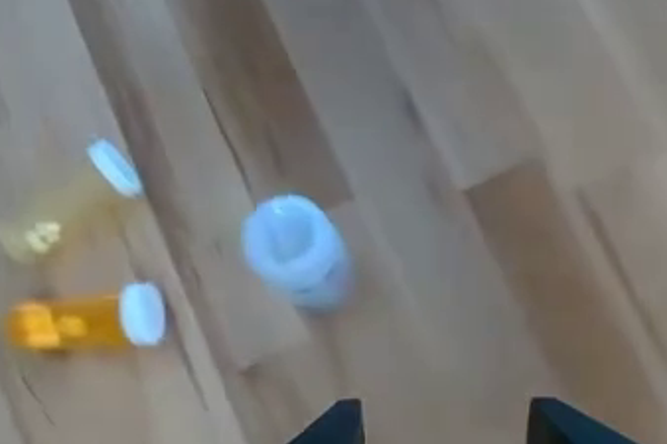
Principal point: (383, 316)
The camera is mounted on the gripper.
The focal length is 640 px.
> From the spot where the gripper fingertips meet, where is the bottle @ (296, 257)? I want three numbers in inches, along the camera axes x right, y up, z backward.
[-1.8, 1.5, -4.6]
